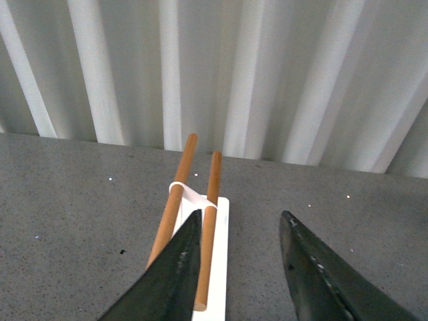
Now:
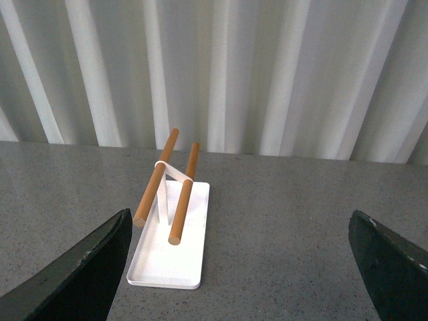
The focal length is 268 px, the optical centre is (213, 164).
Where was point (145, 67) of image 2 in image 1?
[156, 54]
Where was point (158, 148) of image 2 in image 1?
[166, 148]
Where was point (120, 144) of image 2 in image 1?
[123, 142]
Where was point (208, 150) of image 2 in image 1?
[225, 154]
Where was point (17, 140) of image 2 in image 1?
[2, 131]
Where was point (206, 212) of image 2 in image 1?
[226, 237]
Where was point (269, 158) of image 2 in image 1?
[294, 167]
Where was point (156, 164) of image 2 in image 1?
[172, 187]
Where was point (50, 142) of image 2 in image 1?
[41, 134]
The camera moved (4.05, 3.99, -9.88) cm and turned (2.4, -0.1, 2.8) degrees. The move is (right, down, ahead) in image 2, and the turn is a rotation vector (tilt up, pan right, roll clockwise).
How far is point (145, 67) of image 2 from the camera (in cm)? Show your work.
In image 1: (156, 54)
Lens distortion: small
Corrected for the turn = (156, 54) rotated by (-2.4, 0.1, -2.8) degrees = (152, 70)
Disparity in x = 152 - 145 = 7 px, too small to triangulate
Depth ≈ 62.4 cm
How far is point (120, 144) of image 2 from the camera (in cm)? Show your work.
In image 1: (123, 142)
Lens distortion: small
Corrected for the turn = (123, 142) rotated by (-2.4, 0.1, -2.8) degrees = (123, 158)
Disparity in y = 158 - 144 = 14 px
Pixels from centre = 158 - 164 = -6 px
Depth = (focal length * move down - pixels from centre * move ahead) / disparity = (268 * 3.99 - (-6) * (-9.88)) / 14 = (1069.32 - 59.28) / 14 = 1010.04 / 14 = 72.1 cm
